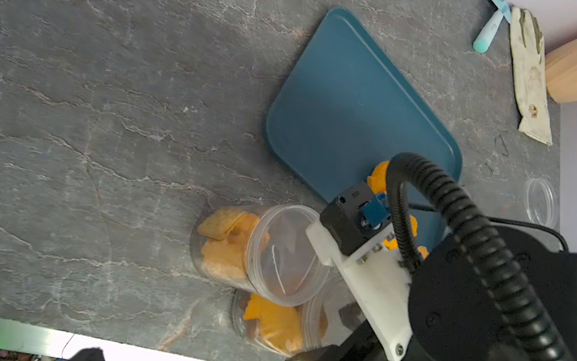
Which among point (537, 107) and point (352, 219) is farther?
point (537, 107)

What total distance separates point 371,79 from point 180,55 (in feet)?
0.83

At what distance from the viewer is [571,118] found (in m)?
0.85

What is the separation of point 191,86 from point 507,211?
0.57 metres

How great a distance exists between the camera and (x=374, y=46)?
1.632 ft

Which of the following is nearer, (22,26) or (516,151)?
(22,26)

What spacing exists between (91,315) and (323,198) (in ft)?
0.80

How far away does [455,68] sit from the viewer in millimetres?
618

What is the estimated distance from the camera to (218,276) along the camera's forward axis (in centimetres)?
31.9

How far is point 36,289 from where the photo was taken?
0.918 feet

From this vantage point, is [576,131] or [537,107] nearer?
[537,107]

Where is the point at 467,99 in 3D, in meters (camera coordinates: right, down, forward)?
(0.298, -0.127, 0.629)

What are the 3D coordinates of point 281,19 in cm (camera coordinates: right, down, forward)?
(-0.8, -17.3, 42.6)

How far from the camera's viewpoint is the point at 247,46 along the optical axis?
0.40 meters

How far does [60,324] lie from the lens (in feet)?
0.94

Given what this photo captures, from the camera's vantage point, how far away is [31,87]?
28.6cm

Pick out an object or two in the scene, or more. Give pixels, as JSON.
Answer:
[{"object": "jar", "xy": [276, 326]}]

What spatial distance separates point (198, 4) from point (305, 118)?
0.519 feet
